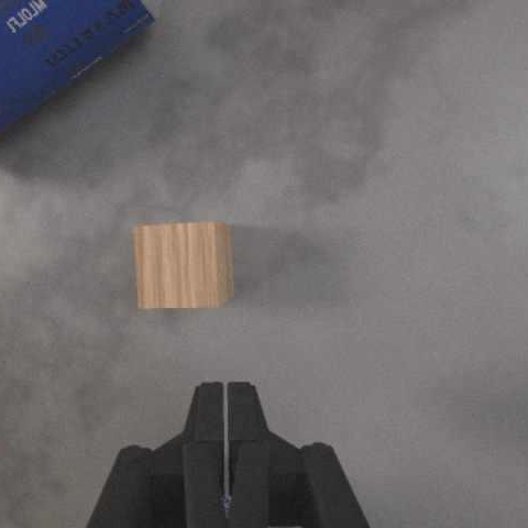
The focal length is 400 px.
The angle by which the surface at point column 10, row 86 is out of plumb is 10°.
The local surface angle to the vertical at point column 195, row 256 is 90°.
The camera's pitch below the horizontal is 83°.
